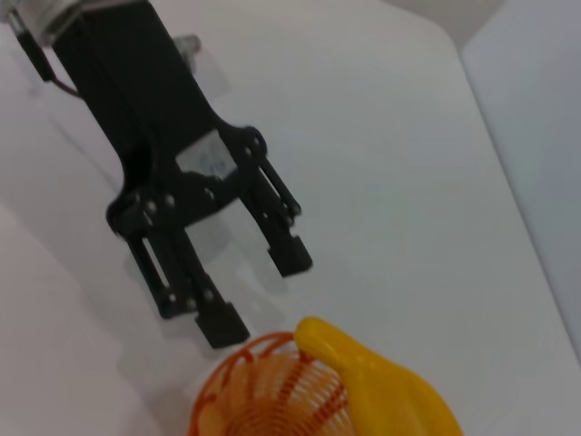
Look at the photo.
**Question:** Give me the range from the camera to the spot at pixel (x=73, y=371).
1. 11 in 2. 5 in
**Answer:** 1

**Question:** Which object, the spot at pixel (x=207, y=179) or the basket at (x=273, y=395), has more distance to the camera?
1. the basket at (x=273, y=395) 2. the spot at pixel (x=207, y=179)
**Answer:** 1

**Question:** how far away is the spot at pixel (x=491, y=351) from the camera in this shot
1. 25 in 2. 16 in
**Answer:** 2

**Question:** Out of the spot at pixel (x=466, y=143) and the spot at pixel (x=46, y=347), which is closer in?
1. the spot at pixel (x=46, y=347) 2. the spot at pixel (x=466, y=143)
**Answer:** 1

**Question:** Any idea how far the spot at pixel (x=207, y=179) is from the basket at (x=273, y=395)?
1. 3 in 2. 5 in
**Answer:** 2

